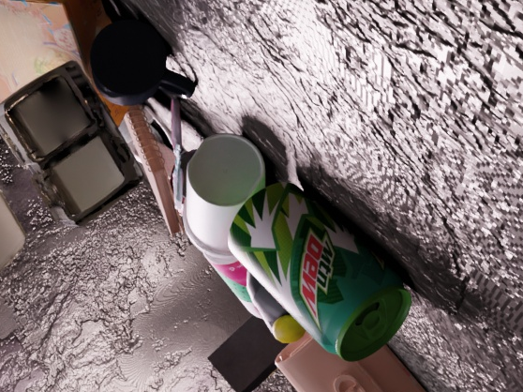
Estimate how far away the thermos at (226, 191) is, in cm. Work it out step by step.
Edge pixels: (247, 139), (194, 237)
Actual size parallel to the image plane ≈ 11.5 cm
Size in the image = √((247 − 194)² + (237 − 139)²) = 111 px
Focal length ≈ 860 px
Distance = focal length × actual size ÷ size in the image = 860 × 11.5 ÷ 111 = 89.1 cm
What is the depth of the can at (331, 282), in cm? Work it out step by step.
Edge pixels: (242, 205), (391, 339)
Actual size parallel to the image plane ≈ 16.5 cm
Size in the image = √((391 − 242)² + (339 − 205)²) = 200 px
Distance = focal length × actual size ÷ size in the image = 860 × 16.5 ÷ 200 = 71.0 cm
